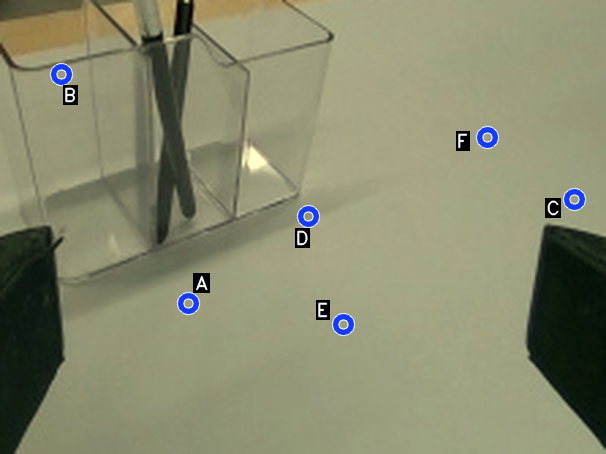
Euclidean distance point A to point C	8.6 inches
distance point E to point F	7.0 inches
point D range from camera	11.5 inches
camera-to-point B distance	7.0 inches
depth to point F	14.4 inches
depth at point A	9.5 inches
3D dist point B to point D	5.7 inches
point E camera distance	9.7 inches
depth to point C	13.1 inches
